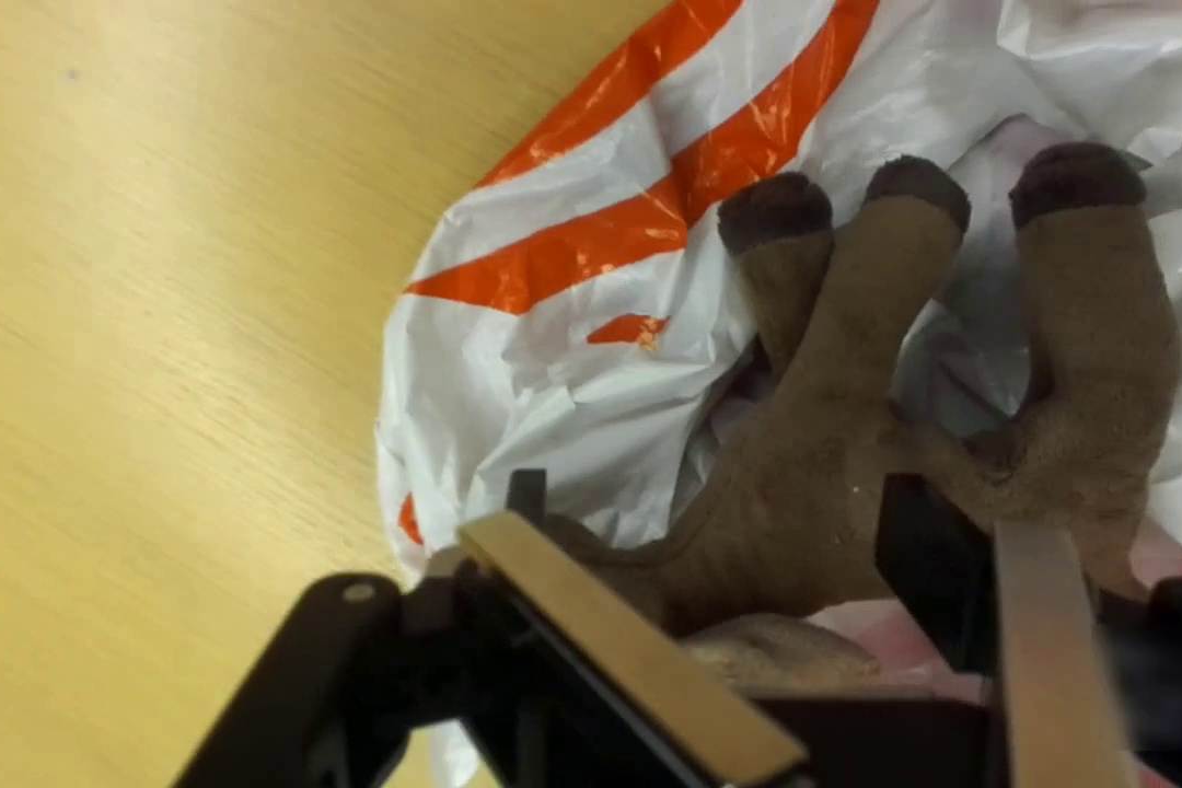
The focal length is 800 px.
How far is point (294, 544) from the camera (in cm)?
35.8
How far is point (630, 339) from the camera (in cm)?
26.0
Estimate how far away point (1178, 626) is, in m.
0.113
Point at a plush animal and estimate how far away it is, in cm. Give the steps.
Position in the image: (766, 551)
Edges: (843, 226), (874, 596)
Apparent size = sqrt((874 - 843)**2 + (596 - 226)**2) = 371 px
Actual size ~ 9.8 cm
Depth = focal length * actual size / apparent size = 800 * 9.8 / 371 = 21.1 cm
